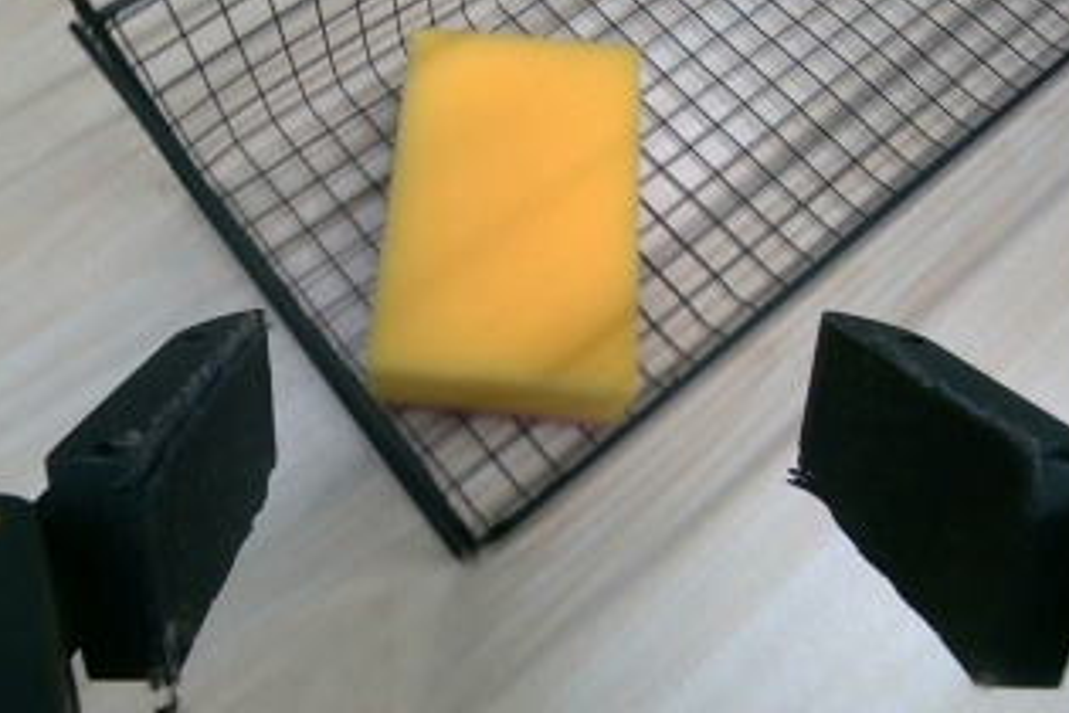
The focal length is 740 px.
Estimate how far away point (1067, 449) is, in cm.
6.4
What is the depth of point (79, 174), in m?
0.24
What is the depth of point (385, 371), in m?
0.18
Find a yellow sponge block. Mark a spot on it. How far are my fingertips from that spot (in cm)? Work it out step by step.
Where the fingertips would meet: pixel (538, 354), depth ≈ 11.4 cm
Yellow sponge block: pixel (503, 320), depth ≈ 18.6 cm
Forward = object depth - fingertip depth = 18.6 - 11.4 = 7.2 cm
Right of the fingertips ≈ -0.2 cm
Down from the fingertips ≈ -0.4 cm
Straight-line distance = √(forward² + right² + down²) = √(7.2² + (-0.2)² + (-0.4)²) = 7.2 cm
